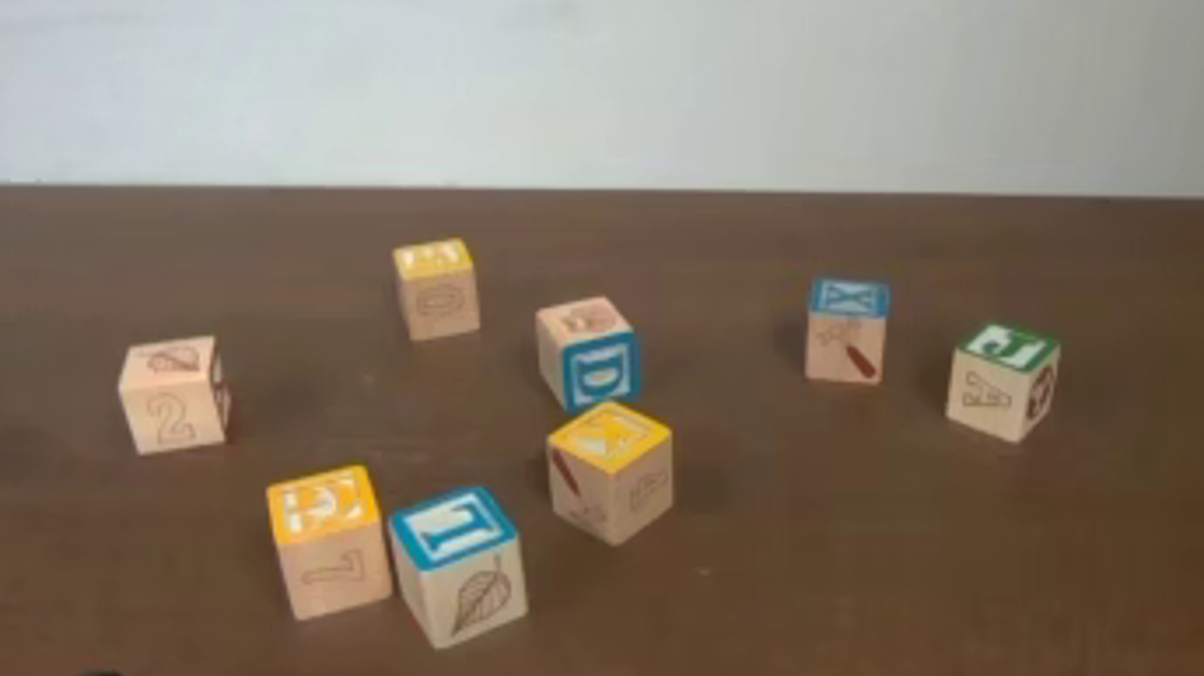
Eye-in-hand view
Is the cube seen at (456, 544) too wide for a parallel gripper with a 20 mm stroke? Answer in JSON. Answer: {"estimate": true}
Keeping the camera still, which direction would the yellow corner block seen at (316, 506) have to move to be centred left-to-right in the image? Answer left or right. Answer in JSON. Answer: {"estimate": "right"}
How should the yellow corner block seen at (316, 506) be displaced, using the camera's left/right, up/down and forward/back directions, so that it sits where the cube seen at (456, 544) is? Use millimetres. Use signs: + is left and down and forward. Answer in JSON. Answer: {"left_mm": -45, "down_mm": 9, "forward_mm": -14}
